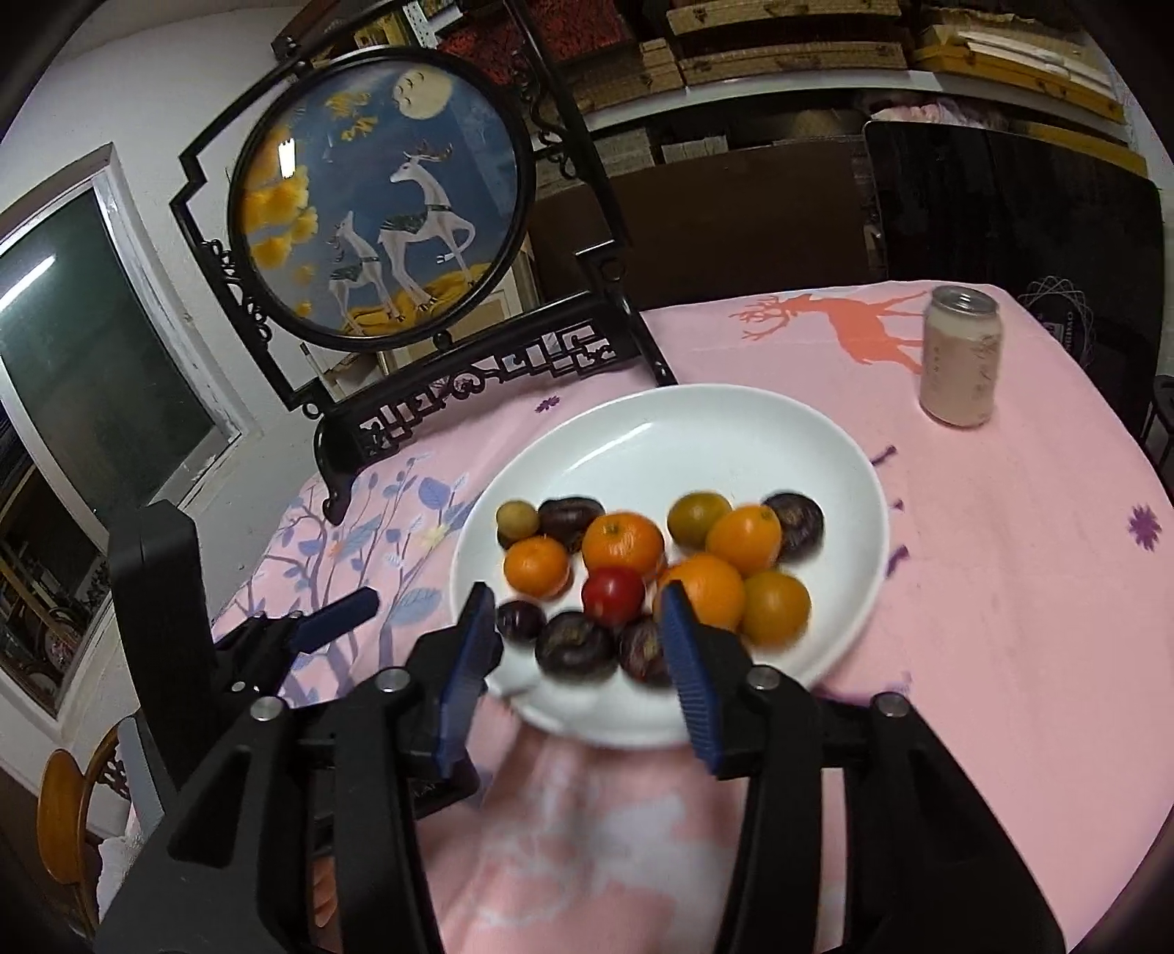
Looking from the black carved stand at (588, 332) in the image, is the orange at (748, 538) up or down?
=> down
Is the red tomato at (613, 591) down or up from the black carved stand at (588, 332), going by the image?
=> down
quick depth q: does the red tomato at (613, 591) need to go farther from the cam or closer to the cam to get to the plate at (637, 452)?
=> farther
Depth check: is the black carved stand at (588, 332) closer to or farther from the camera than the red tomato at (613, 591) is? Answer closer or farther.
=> farther
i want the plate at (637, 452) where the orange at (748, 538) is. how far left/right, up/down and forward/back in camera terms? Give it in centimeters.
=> right by 3.4 / down by 4.7 / back by 13.7
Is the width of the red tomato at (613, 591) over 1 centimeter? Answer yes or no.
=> yes
